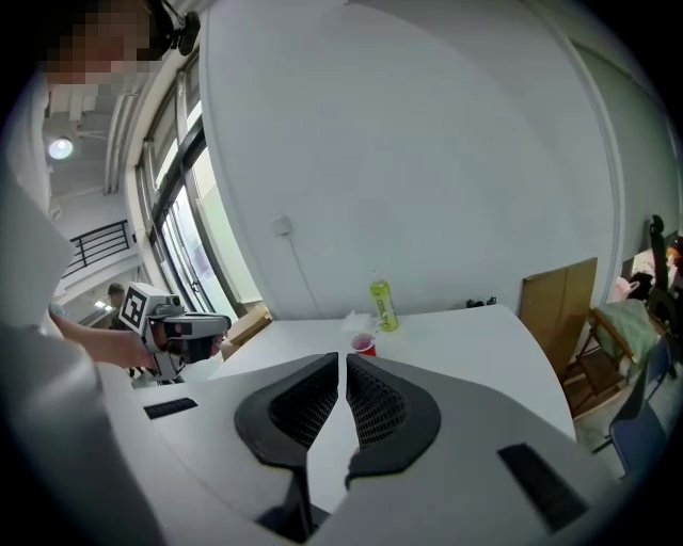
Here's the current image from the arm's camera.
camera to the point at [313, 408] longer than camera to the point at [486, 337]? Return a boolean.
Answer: False
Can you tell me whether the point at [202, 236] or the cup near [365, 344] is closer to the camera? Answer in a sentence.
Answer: Between the point at [202, 236] and the cup near [365, 344], the lens is nearest to the cup near [365, 344].
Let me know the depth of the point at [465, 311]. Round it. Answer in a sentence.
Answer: The picture puts the point at [465, 311] at a depth of 45 centimetres.
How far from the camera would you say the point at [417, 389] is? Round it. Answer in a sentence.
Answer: The point at [417, 389] has a depth from the camera of 6 centimetres.
